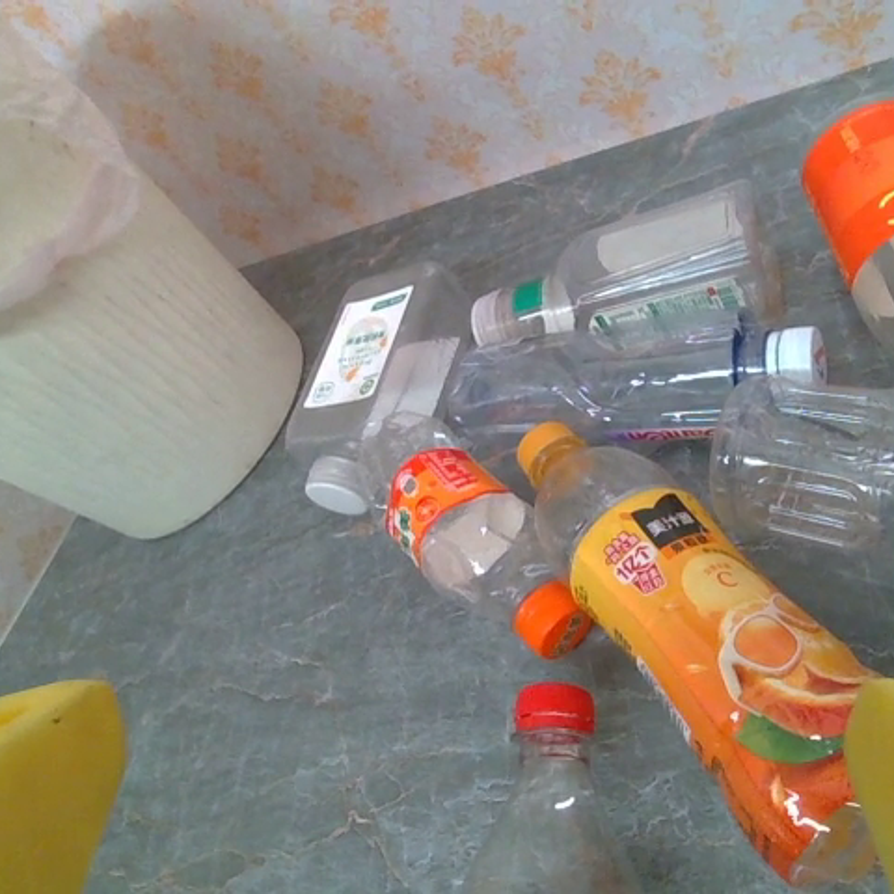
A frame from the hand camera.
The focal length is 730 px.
Q1. Suppose the pinkish bag liner at (19, 196) gets towed away from the stubby orange-labelled bottle at (466, 531). Which side of the pinkish bag liner at (19, 196) is at the front, right or left?
A1. Left.

Q2. Which way, leftward or rightward in the camera's view, must the pinkish bag liner at (19, 196) be slid to knock into the stubby orange-labelled bottle at (466, 531)?
A2. Rightward.

